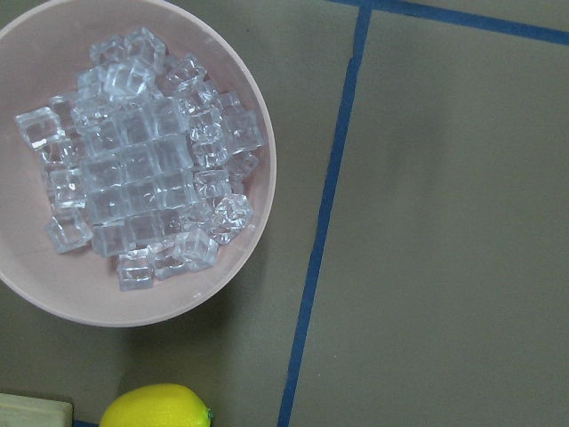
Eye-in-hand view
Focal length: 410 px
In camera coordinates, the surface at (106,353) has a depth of 36.1 cm.
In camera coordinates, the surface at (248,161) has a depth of 28.6 cm.
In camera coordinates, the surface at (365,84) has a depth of 33.2 cm.
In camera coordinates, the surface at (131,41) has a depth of 27.7 cm.
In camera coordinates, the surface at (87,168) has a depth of 29.2 cm.
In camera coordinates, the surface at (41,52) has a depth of 26.9 cm.
